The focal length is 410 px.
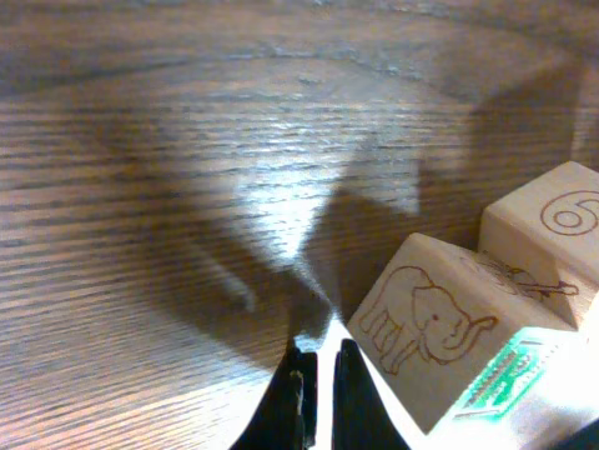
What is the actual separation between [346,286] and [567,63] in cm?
6.6

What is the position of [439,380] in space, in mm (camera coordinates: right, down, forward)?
(28, 31, 79)

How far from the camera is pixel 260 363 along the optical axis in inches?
3.59

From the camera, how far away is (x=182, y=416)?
0.294 ft

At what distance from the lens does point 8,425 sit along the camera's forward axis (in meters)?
0.07

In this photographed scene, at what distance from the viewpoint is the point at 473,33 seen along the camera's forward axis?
0.07 meters

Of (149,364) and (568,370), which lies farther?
(568,370)

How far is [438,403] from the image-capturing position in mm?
78

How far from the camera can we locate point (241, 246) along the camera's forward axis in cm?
7.1

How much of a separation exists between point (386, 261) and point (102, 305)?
5.7 centimetres

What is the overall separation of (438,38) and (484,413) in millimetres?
78

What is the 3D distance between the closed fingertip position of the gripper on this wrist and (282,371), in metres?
0.02

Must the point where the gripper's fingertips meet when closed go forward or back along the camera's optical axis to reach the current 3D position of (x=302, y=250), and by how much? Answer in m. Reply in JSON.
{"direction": "back", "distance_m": 0.017}

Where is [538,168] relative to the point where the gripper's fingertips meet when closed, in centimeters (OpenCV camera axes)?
(5.7, -4.8, 0.2)

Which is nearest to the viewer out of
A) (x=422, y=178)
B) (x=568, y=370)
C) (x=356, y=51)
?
(x=356, y=51)

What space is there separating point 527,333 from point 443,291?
0.055ft

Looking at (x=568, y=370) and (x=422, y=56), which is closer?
(x=422, y=56)

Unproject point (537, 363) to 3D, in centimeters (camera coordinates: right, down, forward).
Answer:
(5.1, 2.9, 8.4)

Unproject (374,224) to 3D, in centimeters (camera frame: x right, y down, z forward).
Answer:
(1.5, 0.0, 8.3)

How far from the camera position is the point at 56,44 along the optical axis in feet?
0.15

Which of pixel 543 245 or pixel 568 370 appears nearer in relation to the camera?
pixel 543 245

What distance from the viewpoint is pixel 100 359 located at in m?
0.07

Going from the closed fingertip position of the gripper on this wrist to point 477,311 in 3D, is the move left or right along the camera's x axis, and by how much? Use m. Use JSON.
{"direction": "right", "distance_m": 0.033}

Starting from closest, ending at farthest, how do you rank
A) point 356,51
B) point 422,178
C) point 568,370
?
point 356,51 → point 422,178 → point 568,370

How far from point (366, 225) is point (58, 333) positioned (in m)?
0.06

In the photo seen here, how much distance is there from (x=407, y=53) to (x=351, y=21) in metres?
0.01

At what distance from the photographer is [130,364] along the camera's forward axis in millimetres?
75
